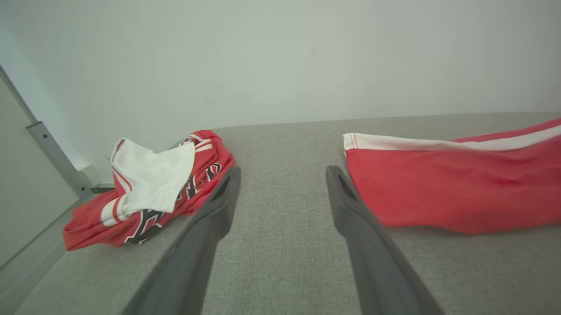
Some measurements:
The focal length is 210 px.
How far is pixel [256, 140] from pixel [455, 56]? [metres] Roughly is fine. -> About 0.56m.
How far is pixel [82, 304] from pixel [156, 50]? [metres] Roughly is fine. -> About 0.63m.
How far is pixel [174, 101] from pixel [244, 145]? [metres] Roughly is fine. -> About 0.41m.
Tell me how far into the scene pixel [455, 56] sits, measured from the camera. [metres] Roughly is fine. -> About 0.53m.
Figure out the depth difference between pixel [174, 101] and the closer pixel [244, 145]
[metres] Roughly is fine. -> About 0.26m.
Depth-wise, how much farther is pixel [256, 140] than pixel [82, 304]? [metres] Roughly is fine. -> About 0.22m.
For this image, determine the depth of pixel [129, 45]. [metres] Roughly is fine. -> About 0.58m.
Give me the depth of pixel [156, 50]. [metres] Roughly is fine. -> About 0.59m.
